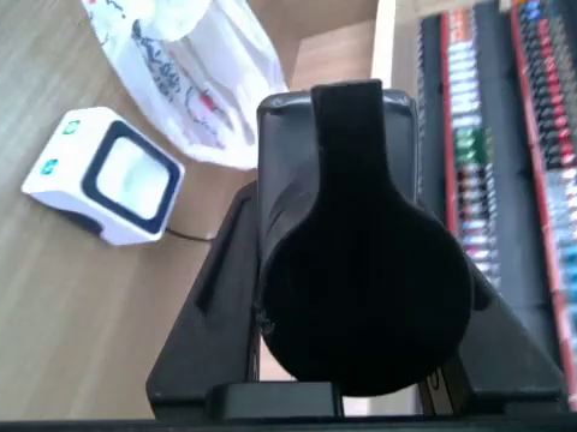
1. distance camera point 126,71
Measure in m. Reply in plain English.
I'd estimate 0.403 m.
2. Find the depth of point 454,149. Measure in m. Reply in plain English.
Depth: 2.461 m.
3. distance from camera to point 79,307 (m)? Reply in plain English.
Somewhere near 0.385 m.
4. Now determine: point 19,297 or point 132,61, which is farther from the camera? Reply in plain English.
Point 132,61.
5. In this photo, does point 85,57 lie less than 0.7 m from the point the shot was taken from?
Yes
